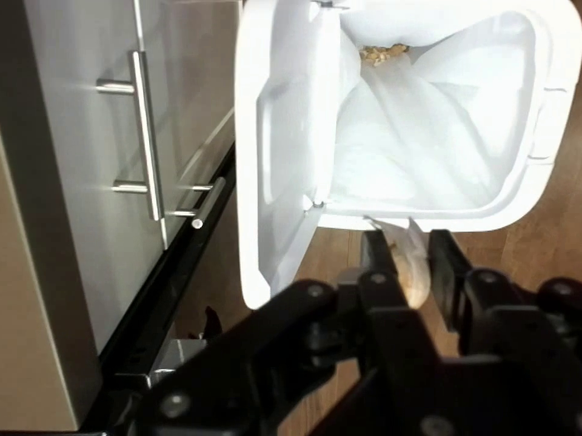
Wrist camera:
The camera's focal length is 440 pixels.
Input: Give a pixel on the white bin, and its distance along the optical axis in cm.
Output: 561,121, 54.1 cm
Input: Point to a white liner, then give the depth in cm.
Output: 401,158, 71.1 cm
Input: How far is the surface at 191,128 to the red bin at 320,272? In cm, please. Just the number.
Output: not visible
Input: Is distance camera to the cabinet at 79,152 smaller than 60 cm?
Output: yes
